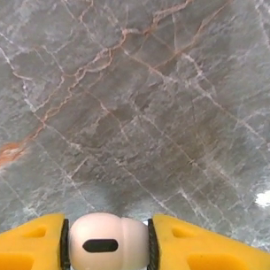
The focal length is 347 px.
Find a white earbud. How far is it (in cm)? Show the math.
Position in the image: (105, 244)
Edges: (72, 264), (147, 264)
Apparent size = 147 − 72 = 75 px
Actual size ≈ 1.9 cm
Depth = focal length × actual size ÷ apparent size = 347 × 1.9 ÷ 75 = 8.8 cm
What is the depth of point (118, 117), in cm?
10.5
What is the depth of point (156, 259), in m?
0.077
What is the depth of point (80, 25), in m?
0.102
